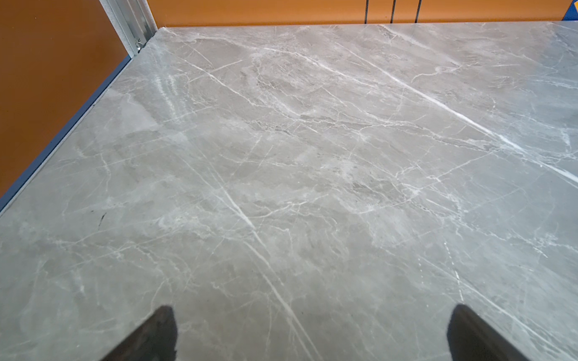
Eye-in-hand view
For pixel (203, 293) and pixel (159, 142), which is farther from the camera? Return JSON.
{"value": "pixel (159, 142)"}
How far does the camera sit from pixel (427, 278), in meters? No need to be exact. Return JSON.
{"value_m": 0.16}
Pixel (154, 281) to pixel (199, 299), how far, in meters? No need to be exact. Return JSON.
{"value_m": 0.03}
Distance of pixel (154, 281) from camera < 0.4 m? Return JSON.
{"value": true}
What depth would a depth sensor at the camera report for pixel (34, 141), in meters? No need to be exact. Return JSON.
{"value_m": 0.30}
